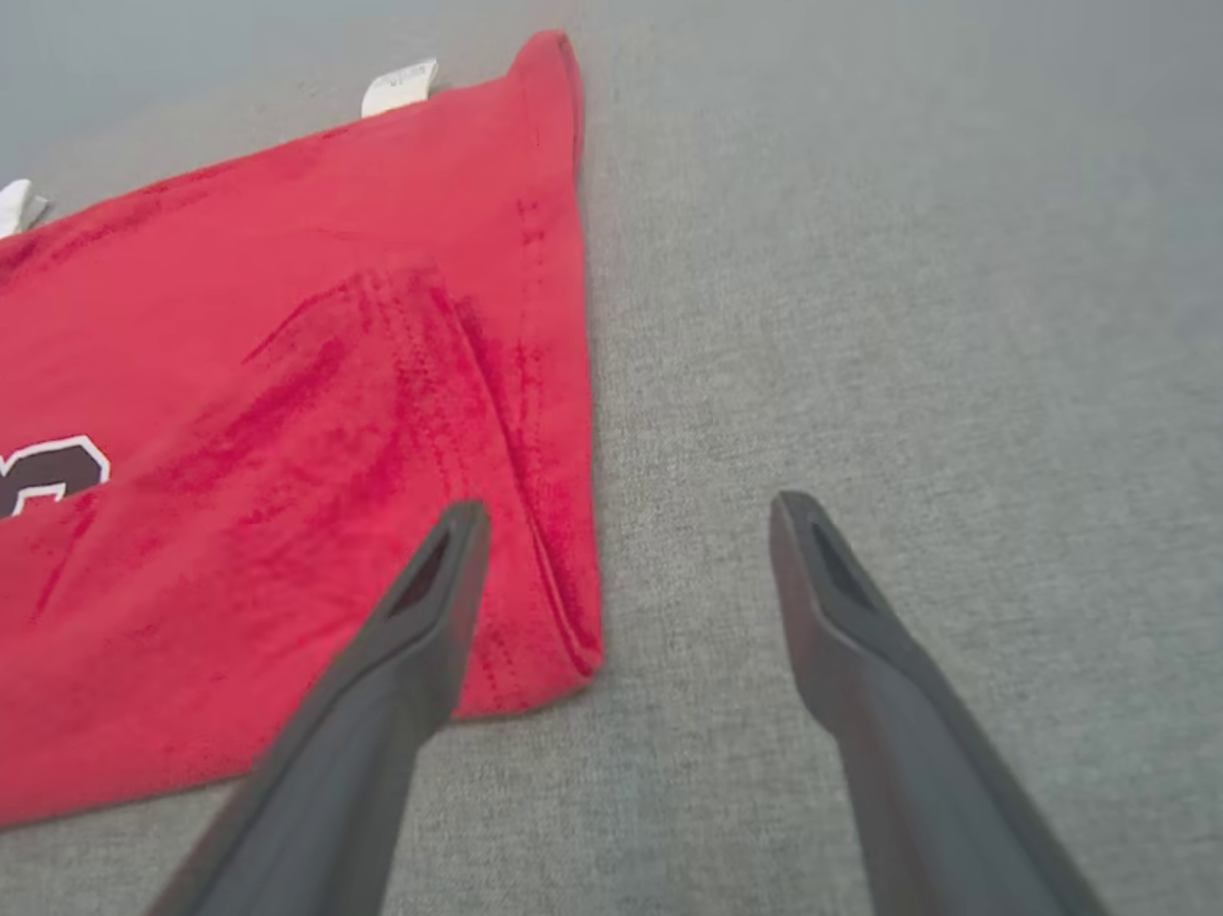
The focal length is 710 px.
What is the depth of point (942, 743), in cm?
6.8
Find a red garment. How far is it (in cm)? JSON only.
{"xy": [66, 651], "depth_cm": 16.4}
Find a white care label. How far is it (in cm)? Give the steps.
Pixel: (399, 90)
Endpoints: (364, 100), (432, 77)
Size in pixels = sqrt((432 - 364)**2 + (100 - 77)**2) = 72 px
Real size ~ 2.8 cm
Distance = focal length * real size / size in pixels = 710 * 2.8 / 72 = 27.6 cm
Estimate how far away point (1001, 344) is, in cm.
14.8
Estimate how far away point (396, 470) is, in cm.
16.4
